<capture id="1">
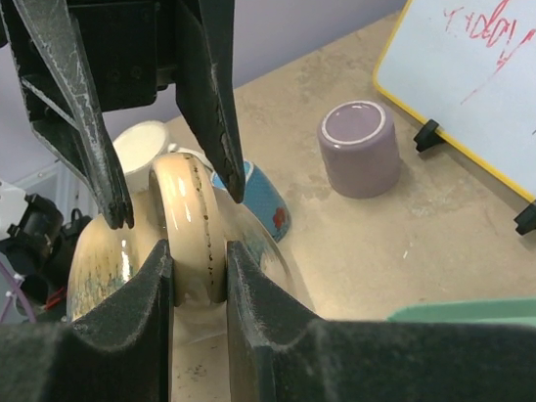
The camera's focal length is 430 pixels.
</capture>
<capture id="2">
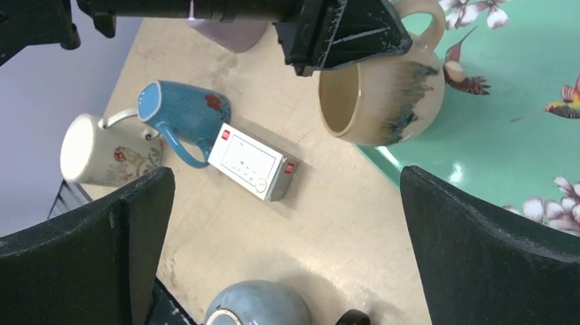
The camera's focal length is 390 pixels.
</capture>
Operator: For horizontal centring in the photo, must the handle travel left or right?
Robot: left
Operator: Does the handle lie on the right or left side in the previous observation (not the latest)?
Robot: left
